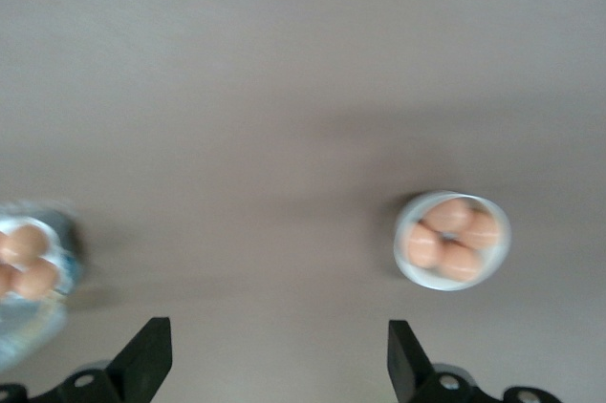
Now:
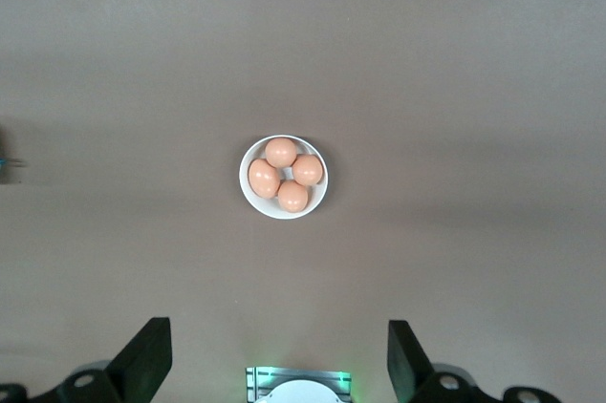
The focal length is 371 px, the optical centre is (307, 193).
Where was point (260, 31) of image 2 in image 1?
[411, 72]
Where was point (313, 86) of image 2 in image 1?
[473, 129]
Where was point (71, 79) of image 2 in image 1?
[170, 154]
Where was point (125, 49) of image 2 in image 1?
[241, 109]
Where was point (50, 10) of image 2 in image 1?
[144, 74]
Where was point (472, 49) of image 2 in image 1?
out of view
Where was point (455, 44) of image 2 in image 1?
out of view
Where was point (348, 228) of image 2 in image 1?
[505, 283]
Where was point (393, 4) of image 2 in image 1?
[571, 23]
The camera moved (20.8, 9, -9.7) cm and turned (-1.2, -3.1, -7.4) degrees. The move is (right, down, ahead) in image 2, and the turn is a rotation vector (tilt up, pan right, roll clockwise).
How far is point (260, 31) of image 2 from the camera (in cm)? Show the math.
Match in image 1: (411, 72)
Lens distortion: small
With the camera's turn undone = (411, 72) rotated by (1.2, 3.1, 7.4) degrees = (449, 77)
Shift in x = 449 − 260 = 189 px
Pixels from centre = 449 − 307 = 142 px
Depth = (focal length × move right − pixels from centre × move ahead) ÷ shift = (371 × 20.8 − 142 × (-9.7)) ÷ 189 = (7716.8 − (-1377.4)) ÷ 189 = 9094.2 ÷ 189 = 48.1 cm
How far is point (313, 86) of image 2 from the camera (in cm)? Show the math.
Match in image 1: (473, 129)
Lens distortion: small
With the camera's turn undone = (473, 129) rotated by (1.2, 3.1, 7.4) degrees = (506, 143)
Shift in x = 506 − 313 = 193 px
Pixels from centre = 506 − 307 = 199 px
Depth = (focal length × move right − pixels from centre × move ahead) ÷ shift = (371 × 20.8 − 199 × (-9.7)) ÷ 193 = (7716.8 − (-1930.3)) ÷ 193 = 9647.1 ÷ 193 = 50.0 cm
